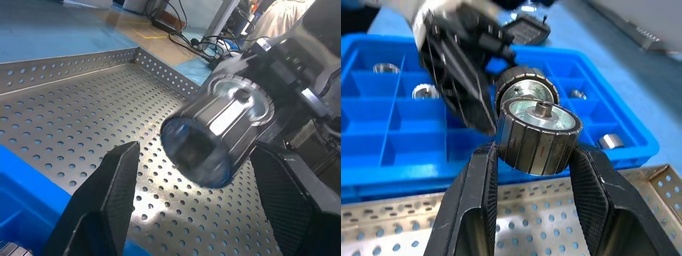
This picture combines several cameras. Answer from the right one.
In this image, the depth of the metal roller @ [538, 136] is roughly 8 centimeters.
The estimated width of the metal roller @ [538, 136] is 3 centimeters.
